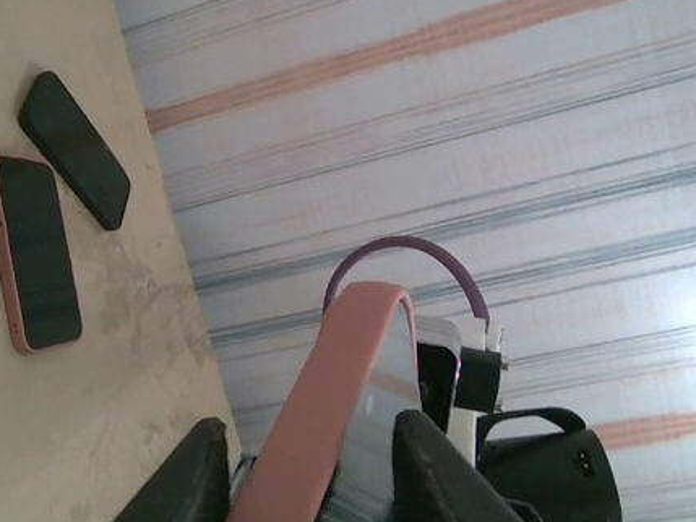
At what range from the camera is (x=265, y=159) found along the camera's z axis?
788mm

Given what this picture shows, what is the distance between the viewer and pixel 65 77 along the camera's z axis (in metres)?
0.568

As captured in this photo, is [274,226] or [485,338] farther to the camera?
[274,226]

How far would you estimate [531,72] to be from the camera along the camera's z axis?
73.4cm

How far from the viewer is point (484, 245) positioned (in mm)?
784

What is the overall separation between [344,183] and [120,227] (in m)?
0.286

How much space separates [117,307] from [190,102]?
1.038 ft

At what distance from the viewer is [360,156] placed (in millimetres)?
776

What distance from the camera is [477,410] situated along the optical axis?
9.78 inches

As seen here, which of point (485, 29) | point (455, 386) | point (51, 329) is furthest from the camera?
point (485, 29)

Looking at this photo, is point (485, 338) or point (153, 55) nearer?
point (485, 338)

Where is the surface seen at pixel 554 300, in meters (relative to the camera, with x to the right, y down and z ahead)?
(0.248, 0.047, 0.791)

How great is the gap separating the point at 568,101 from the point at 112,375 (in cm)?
57.4

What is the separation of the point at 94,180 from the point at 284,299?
12.78 inches

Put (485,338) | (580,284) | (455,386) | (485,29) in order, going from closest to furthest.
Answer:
(455,386) < (485,338) < (485,29) < (580,284)

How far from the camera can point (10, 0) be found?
507 millimetres

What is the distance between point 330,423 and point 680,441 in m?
0.854

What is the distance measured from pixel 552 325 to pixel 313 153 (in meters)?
0.360

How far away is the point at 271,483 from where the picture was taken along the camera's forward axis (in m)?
0.082

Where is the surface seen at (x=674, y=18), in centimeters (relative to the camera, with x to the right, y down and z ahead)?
(35.9, -26.8, 70.7)

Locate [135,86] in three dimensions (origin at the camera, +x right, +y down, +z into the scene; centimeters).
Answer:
(-24.8, -20.4, 71.2)

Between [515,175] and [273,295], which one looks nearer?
[515,175]

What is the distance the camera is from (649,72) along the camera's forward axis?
72.2 centimetres
